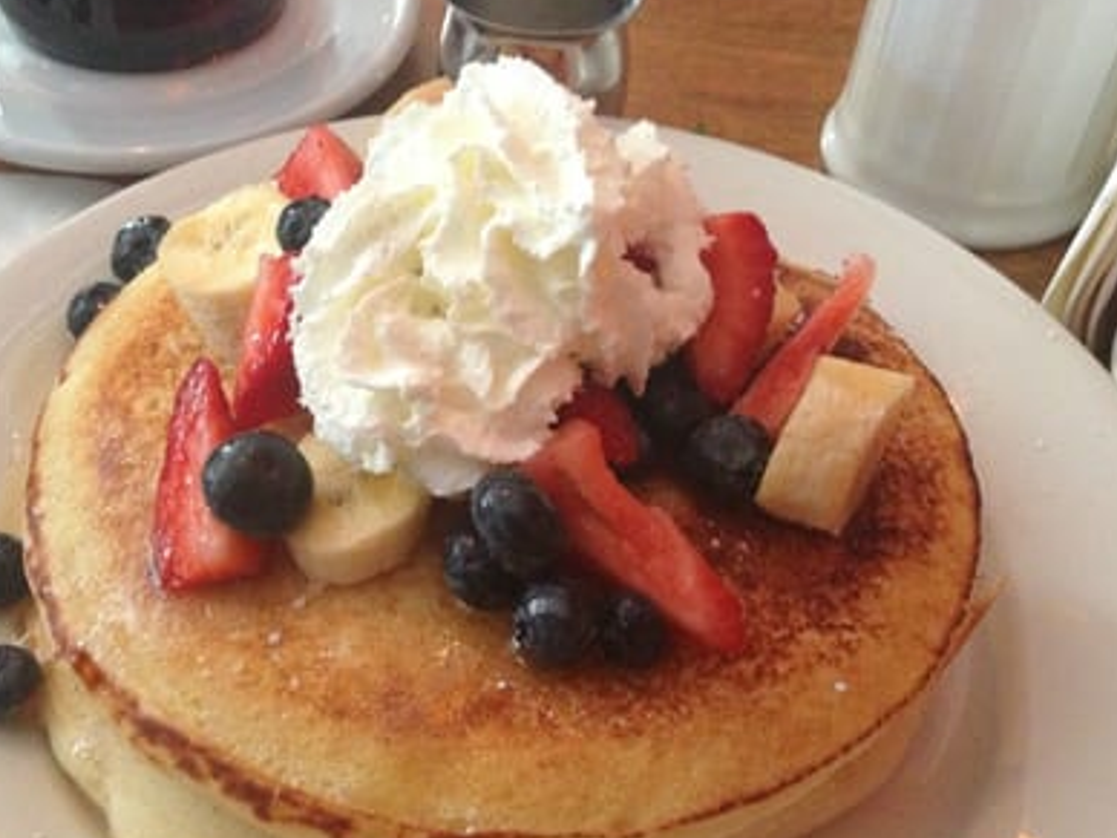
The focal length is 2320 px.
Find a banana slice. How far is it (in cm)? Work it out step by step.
Pixel: (223, 263)
Endpoints: (208, 352), (240, 188)
Size in the image = √((240 − 208)² + (352 − 188)²) = 167 px
Physical size ≈ 3.2 cm
Depth = focal length × physical size ÷ size in the image = 2320 × 3.2 ÷ 167 = 44.5 cm
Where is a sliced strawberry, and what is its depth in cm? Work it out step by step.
Pixel: (634, 539)
Endpoints: (545, 444), (738, 649)
Size in the image = √((738 − 545)² + (649 − 444)²) = 282 px
Physical size ≈ 4.8 cm
Depth = focal length × physical size ÷ size in the image = 2320 × 4.8 ÷ 282 = 39.5 cm
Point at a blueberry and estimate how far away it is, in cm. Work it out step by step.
Pixel: (257, 482)
Endpoints: (208, 459), (306, 508)
Size in the image = √((306 − 208)² + (508 − 459)²) = 110 px
Physical size ≈ 1.9 cm
Depth = focal length × physical size ÷ size in the image = 2320 × 1.9 ÷ 110 = 40.1 cm
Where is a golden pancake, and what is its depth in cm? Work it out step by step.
Pixel: (433, 709)
Endpoints: (44, 701), (934, 675)
Size in the image = √((934 − 44)² + (701 − 675)²) = 890 px
Physical size ≈ 15.0 cm
Depth = focal length × physical size ÷ size in the image = 2320 × 15.0 ÷ 890 = 39.1 cm
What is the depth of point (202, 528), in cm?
40.0
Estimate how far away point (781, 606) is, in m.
0.403
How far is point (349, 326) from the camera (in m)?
0.404
